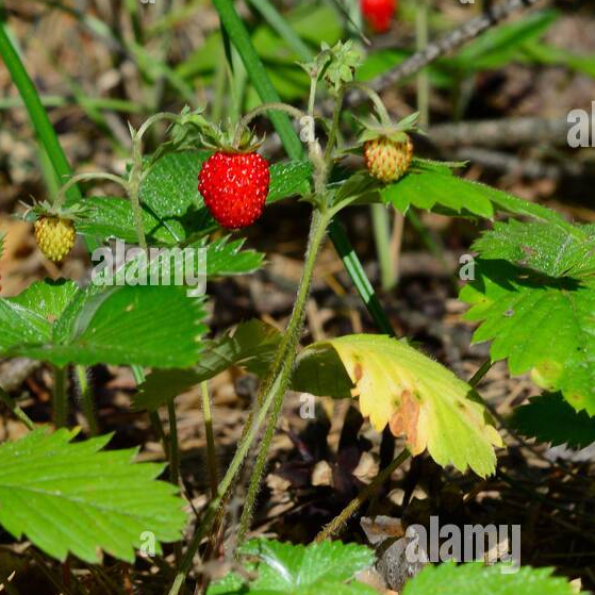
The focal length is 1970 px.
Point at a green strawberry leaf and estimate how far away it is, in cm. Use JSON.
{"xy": [32, 333], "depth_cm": 32.9}
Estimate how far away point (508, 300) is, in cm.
34.6
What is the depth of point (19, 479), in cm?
31.7
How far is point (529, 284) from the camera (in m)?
0.351
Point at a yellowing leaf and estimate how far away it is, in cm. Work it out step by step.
Location: (418, 401)
Edges: (331, 340), (494, 462)
Size in the image = sqrt((494 - 331)**2 + (462 - 340)**2) = 204 px
Actual size ~ 3.4 cm
Distance from the camera = focal length * actual size / size in the image = 1970 * 3.4 / 204 = 32.8 cm
